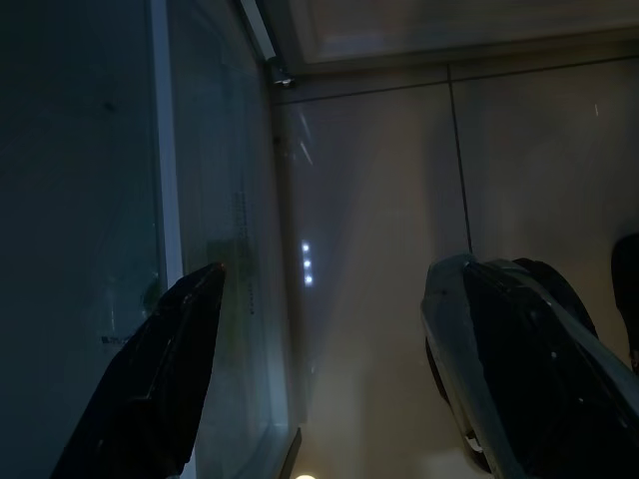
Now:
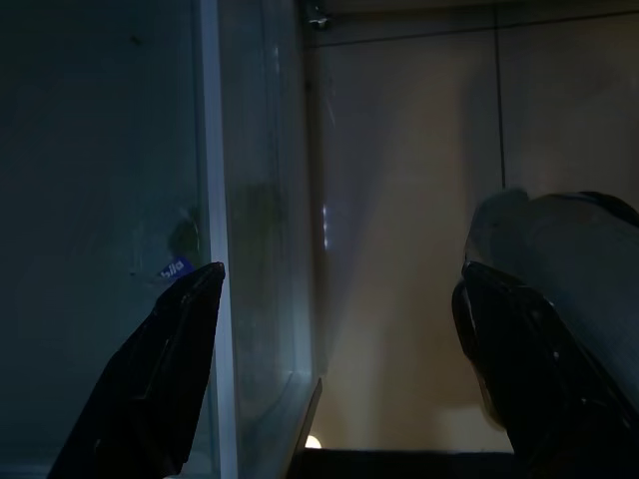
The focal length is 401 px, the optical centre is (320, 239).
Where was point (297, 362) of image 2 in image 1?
[274, 416]
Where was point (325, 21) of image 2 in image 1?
[290, 81]
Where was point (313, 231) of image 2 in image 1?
[286, 284]
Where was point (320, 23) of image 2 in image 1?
[285, 83]
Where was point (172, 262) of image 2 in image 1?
hidden
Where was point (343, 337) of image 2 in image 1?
[321, 386]
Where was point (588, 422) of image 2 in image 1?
on the gripper
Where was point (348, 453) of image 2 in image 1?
out of view
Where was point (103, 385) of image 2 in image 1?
on the gripper
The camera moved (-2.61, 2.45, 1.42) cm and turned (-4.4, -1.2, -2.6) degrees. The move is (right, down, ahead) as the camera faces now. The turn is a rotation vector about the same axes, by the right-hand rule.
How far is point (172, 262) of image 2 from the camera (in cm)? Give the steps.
Same point in image 1: hidden, so can't triangulate
Estimated depth ~ 45.6 cm
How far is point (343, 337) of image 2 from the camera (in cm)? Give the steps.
Same point in image 1: (321, 386)
Lens distortion: small
Without the rotation = (321, 386) rotated by (4.4, 1.2, 2.6) degrees = (323, 352)
Shift in x = 323 - 343 = -20 px
Pixels from centre = 323 - 320 = 3 px
Depth = (focal length * move right - pixels from centre * move ahead) / shift = (401 * (-2.61) - 3 * 1.42) / (-20) = (-1046.61 - 4.26) / (-20) = -1050.87 / (-20) = 52.5 cm
